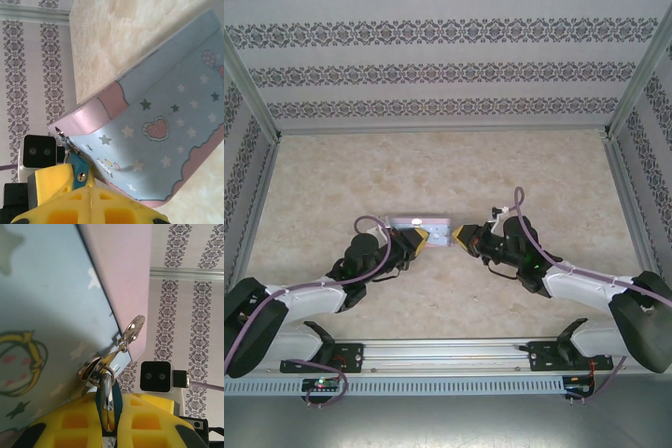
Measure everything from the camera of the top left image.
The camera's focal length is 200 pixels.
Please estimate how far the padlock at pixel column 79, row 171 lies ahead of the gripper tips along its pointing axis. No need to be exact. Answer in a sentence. Along the gripper's pointing direction, the padlock at pixel column 79, row 171 lies ahead of the fingertips by 0.06 m.
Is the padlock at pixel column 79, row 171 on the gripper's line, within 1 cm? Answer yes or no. No.
